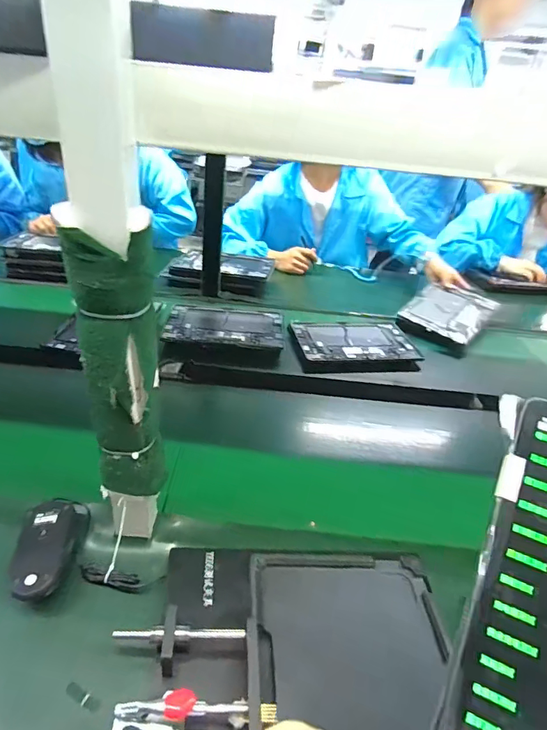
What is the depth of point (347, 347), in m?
0.911
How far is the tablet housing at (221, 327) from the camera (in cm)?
93.3
